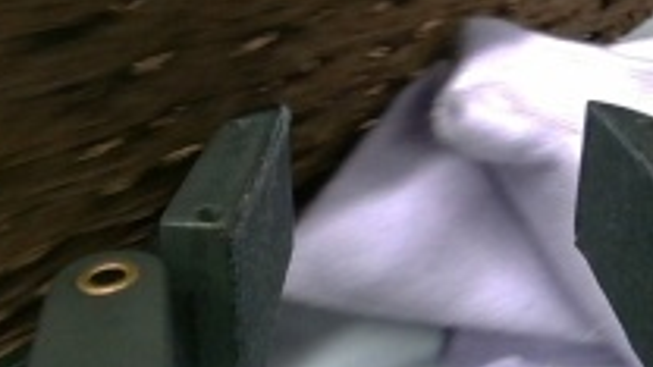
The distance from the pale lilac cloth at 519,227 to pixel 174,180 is 72 mm.
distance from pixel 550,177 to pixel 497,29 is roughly 36 mm
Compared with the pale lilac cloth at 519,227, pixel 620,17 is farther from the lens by 55 mm.
